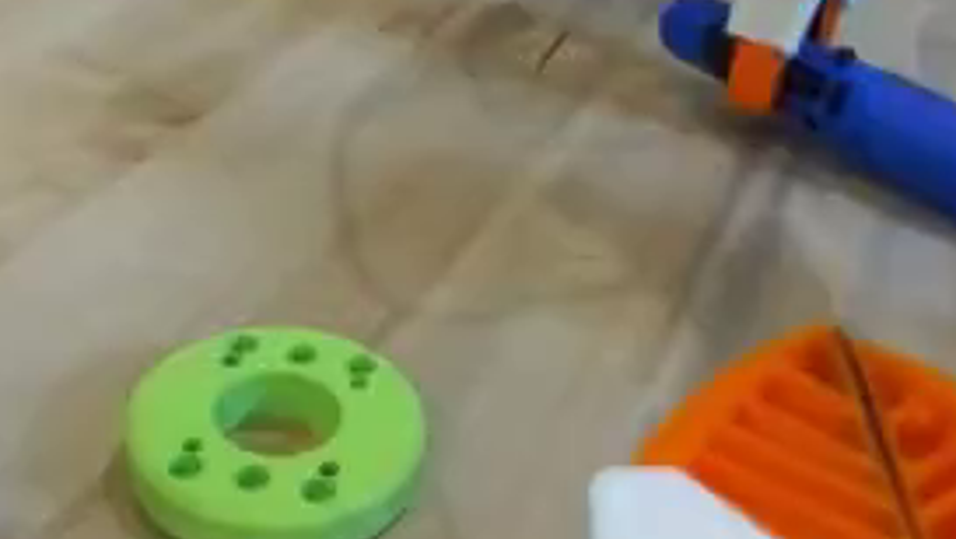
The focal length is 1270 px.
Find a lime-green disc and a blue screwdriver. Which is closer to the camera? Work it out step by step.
Lime-green disc: at (278, 432), depth ~ 40.4 cm
Blue screwdriver: at (940, 152), depth ~ 57.9 cm
Compare the depths: 40.4 < 57.9
Closer to the camera: lime-green disc
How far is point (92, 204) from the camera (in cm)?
49.2
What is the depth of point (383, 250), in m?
0.496
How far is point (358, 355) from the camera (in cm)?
41.1
